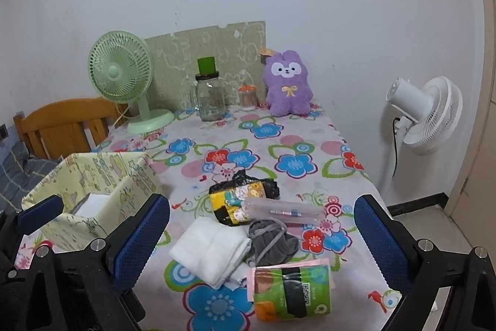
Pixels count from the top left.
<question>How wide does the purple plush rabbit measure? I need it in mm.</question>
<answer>117 millimetres</answer>
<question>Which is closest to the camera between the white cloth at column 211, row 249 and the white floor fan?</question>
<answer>the white cloth</answer>
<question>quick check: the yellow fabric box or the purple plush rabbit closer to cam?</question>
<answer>the yellow fabric box</answer>
